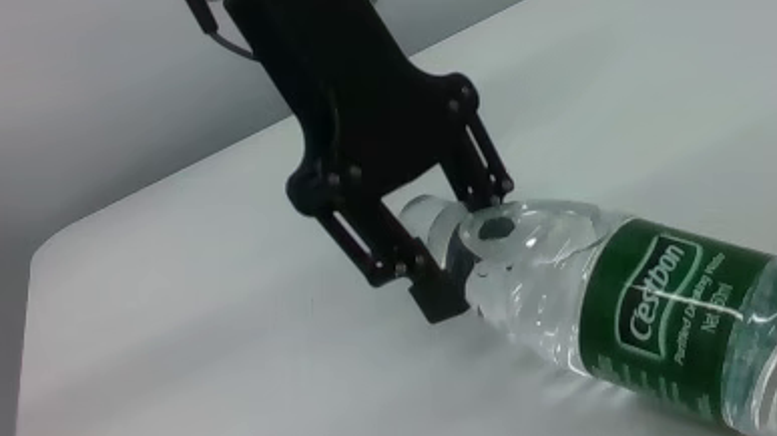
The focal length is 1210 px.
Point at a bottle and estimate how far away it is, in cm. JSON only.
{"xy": [749, 340], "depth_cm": 38.1}
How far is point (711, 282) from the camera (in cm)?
39.5
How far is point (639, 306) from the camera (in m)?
0.401
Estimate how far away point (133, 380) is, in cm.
60.7
